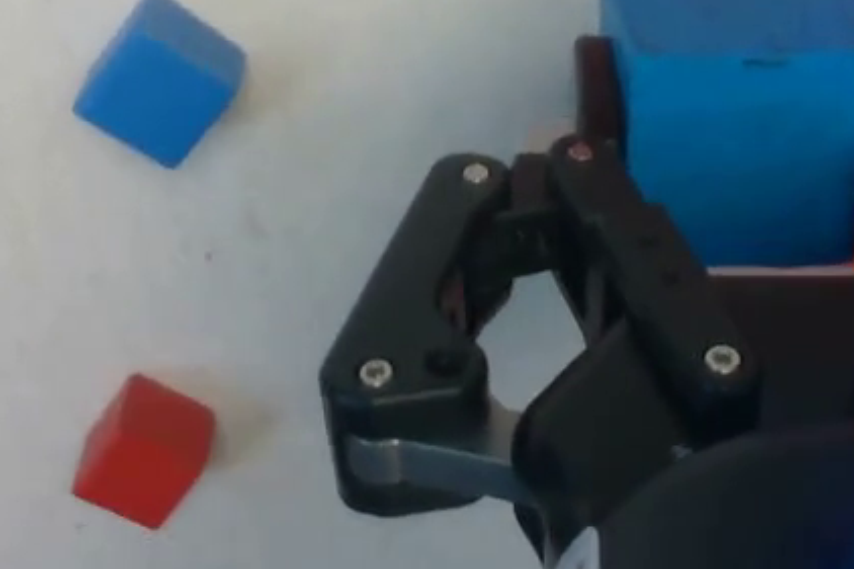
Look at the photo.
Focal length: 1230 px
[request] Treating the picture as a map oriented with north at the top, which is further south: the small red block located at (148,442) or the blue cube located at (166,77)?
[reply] The small red block
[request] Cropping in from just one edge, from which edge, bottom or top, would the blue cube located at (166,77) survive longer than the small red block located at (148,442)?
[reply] Bottom
